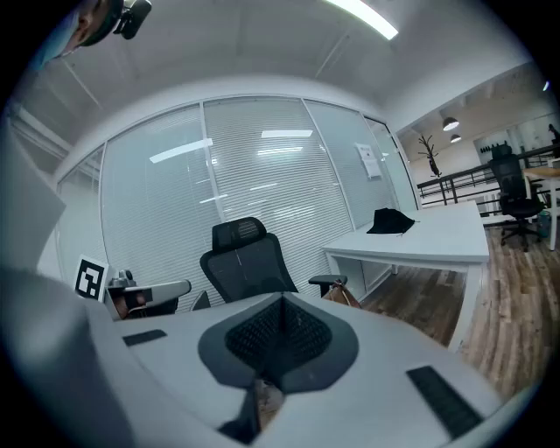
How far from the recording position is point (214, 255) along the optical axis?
2.335ft

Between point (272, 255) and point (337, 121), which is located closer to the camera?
point (272, 255)

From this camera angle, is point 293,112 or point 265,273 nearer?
point 265,273

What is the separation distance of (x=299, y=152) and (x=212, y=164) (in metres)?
0.77

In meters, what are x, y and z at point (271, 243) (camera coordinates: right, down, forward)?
(-0.071, 0.125, 0.916)

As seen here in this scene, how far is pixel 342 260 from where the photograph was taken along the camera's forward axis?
45.27 inches

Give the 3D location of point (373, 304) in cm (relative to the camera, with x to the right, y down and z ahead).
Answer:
(93.4, 81.0, 107.6)

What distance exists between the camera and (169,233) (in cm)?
75.1

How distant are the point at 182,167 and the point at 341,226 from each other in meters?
1.43

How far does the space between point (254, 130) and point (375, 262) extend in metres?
1.88

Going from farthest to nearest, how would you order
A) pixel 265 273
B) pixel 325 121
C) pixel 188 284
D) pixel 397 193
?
pixel 397 193
pixel 325 121
pixel 265 273
pixel 188 284

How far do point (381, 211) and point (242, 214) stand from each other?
110.0cm

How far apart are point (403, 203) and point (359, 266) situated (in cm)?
146.3

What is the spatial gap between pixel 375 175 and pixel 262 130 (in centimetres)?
146.0

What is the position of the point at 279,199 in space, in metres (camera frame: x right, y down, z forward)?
(-0.018, -0.203, 1.022)

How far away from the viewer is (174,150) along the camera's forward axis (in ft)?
2.61

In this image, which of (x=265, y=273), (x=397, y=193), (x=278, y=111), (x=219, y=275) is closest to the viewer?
(x=219, y=275)

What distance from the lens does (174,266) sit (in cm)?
73.8

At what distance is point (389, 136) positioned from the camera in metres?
1.88

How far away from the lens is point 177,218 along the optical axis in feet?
2.55

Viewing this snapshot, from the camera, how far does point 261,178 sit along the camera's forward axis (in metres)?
0.99

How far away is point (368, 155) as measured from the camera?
1439mm

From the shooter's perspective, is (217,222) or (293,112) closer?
(217,222)
